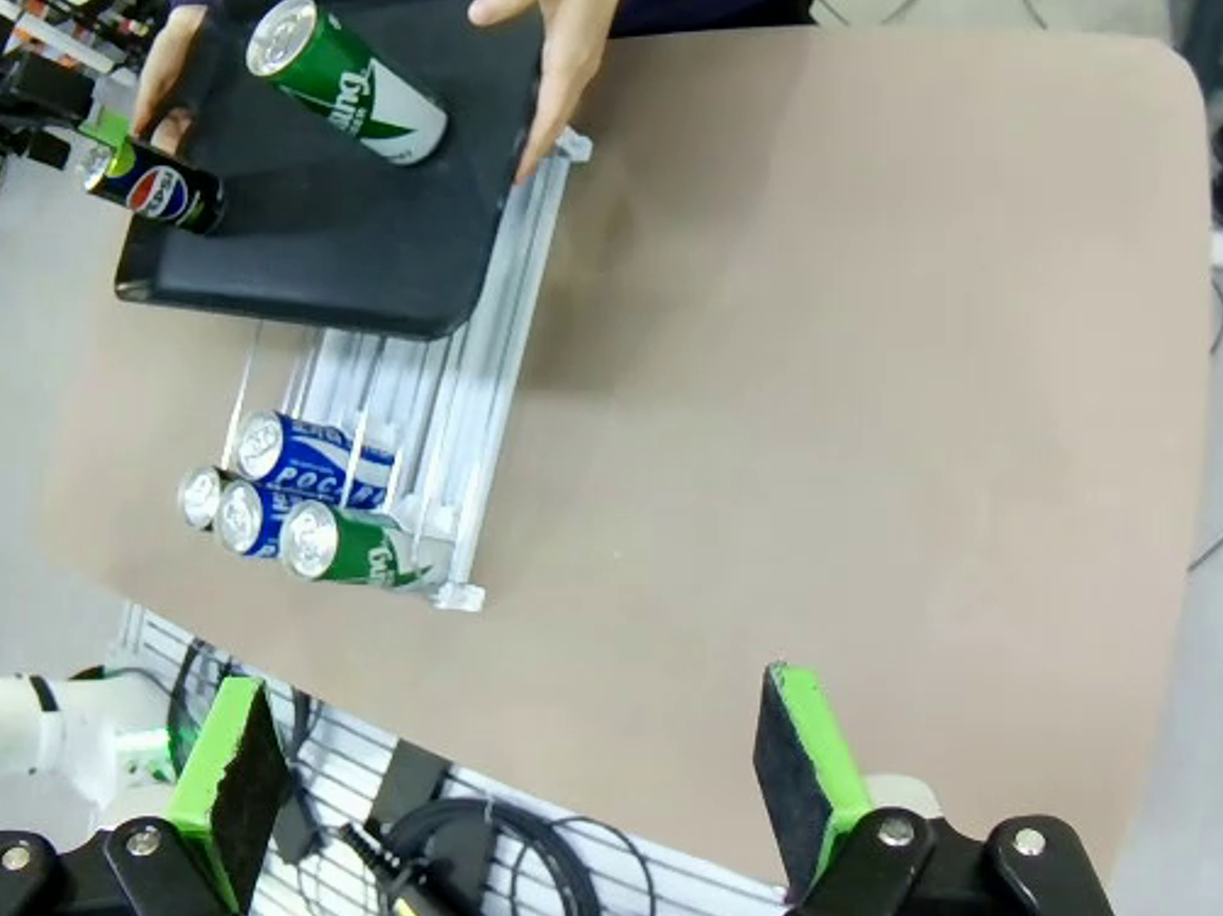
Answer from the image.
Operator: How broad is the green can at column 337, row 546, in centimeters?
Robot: 4.7
